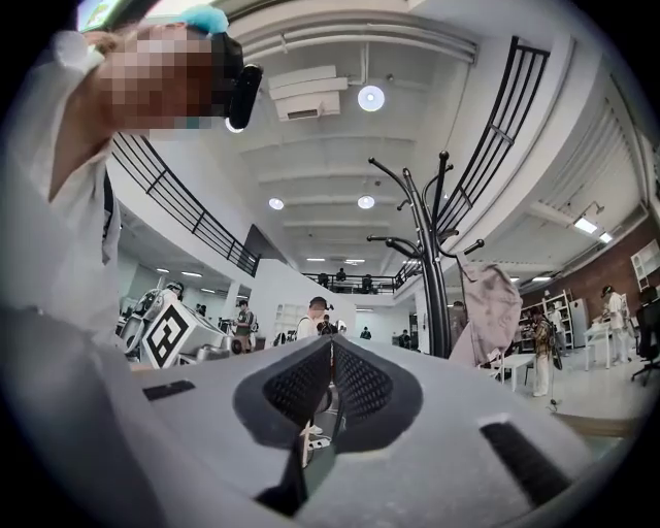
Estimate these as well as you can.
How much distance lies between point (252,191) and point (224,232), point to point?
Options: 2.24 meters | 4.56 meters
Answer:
2.24 meters
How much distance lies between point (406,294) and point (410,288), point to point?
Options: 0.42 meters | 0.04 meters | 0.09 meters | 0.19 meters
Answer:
0.42 meters
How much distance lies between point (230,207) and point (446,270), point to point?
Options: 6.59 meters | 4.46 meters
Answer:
6.59 meters
